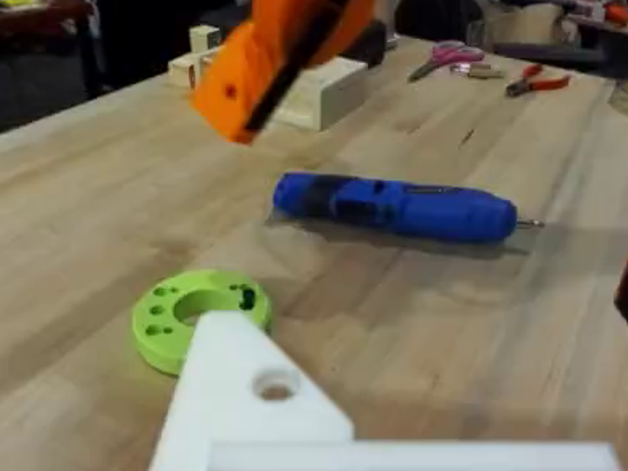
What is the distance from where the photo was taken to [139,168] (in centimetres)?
59.1

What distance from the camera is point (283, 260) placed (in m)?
0.470

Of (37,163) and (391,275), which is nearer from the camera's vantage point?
(391,275)

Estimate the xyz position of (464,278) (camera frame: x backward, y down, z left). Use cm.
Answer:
(-45.8, 3.4, -11.9)

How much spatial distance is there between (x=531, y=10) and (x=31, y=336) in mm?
1435

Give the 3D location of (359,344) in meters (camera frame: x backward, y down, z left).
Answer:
(-0.395, 0.073, -0.031)

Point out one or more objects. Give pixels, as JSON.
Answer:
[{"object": "holder", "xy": [251, 405]}]

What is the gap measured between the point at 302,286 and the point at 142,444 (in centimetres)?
16.2

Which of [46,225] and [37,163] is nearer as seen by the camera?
[46,225]

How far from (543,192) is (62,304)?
44.1 cm

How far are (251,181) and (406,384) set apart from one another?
0.282 m

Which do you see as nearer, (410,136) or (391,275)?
(391,275)

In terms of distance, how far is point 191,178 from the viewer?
576 millimetres

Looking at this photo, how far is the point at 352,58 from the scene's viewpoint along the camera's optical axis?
2.602ft

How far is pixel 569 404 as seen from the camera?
356 millimetres

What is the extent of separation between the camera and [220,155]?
0.620 meters

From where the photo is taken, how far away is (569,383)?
36.9cm

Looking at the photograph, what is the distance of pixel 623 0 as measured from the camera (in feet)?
6.322
